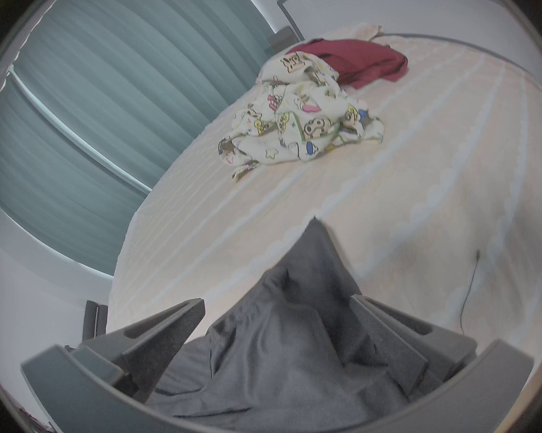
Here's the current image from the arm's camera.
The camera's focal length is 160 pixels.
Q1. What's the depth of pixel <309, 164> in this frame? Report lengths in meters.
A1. 0.223

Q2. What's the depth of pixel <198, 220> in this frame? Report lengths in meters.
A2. 0.326

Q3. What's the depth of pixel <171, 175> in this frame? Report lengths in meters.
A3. 0.803

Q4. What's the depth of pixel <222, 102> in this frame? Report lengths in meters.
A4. 1.148

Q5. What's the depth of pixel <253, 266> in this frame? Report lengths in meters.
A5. 0.191

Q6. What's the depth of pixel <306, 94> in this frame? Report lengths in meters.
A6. 0.232

